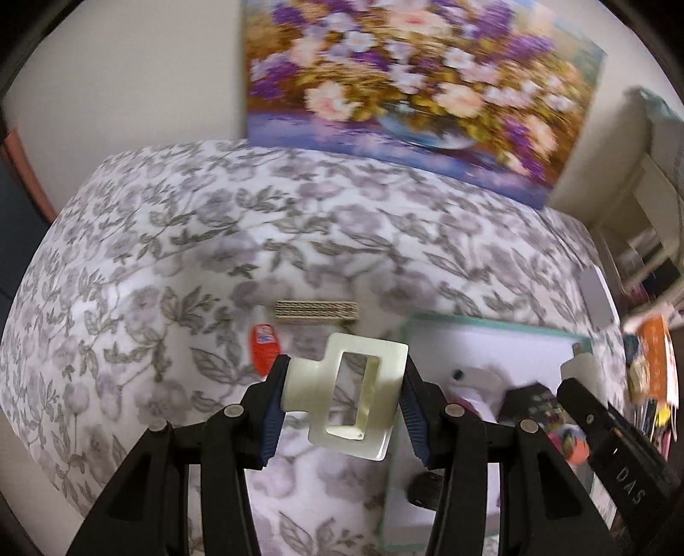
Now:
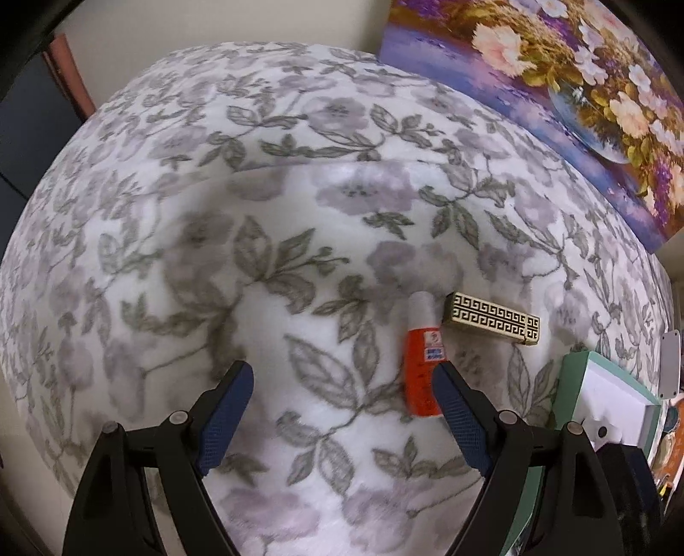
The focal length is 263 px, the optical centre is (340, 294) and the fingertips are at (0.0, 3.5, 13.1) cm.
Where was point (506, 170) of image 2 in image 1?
[338, 202]
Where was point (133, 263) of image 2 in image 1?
[107, 326]
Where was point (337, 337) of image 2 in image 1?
[216, 343]
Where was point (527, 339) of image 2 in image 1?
[346, 318]
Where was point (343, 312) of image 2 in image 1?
[219, 329]
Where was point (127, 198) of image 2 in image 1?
[97, 286]
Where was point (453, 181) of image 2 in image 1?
[284, 229]
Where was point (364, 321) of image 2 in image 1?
[230, 331]
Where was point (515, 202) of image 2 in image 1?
[339, 225]
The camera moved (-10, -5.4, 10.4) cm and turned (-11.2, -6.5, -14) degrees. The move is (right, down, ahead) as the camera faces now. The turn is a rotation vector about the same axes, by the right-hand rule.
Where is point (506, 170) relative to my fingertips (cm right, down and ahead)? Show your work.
Match in image 1: (338, 202)
Lens distortion: too large to triangulate
Depth by eye ≈ 21.1 cm
Right of the camera ≈ 17.2 cm
Down from the camera ≈ -12.9 cm
Offset = (right, down, depth) − fingertips = (17.2, -12.9, 21.1) − (0.0, 3.5, 13.1) = (17.2, -16.4, 8.0) cm
Between the fingers? no
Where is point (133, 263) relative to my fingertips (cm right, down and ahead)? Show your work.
Match in image 1: (107, 326)
Lens distortion: too large to triangulate
Depth by eye ≈ 16.3 cm
Right of the camera ≈ -16.8 cm
Down from the camera ≈ -2.5 cm
Offset = (right, down, depth) − fingertips = (-16.8, -2.5, 16.3) − (0.0, 3.5, 13.1) = (-16.8, -6.0, 3.2) cm
Between the fingers? no
